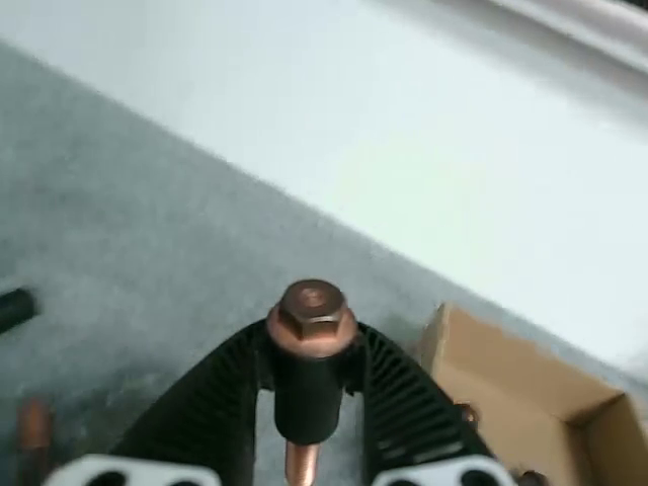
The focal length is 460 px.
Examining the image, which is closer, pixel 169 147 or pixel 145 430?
pixel 145 430

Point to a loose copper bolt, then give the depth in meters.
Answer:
(35, 430), 0.199 meters

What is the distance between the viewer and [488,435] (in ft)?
1.011

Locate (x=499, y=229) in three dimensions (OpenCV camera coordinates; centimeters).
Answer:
(16.0, -1.4, 44.8)

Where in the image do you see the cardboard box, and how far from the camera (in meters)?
[506,389], 0.349 meters

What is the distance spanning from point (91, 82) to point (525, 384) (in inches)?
21.91

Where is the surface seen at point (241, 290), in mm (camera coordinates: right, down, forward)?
(-70, 34, 338)

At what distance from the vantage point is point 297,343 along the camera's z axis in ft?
0.359

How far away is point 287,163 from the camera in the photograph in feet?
1.614

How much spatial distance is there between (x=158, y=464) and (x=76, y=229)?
0.299 meters

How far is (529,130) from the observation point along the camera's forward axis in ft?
1.340

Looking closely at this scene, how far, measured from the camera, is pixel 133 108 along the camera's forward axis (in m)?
0.533

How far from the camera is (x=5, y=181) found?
13.34 inches

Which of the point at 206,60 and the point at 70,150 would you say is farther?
the point at 206,60

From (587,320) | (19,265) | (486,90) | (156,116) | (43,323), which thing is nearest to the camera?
(43,323)

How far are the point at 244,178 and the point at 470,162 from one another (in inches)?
9.32

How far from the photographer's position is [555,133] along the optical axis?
403 millimetres

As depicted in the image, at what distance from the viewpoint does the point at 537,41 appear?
384 mm

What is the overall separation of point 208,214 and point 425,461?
36.1 centimetres
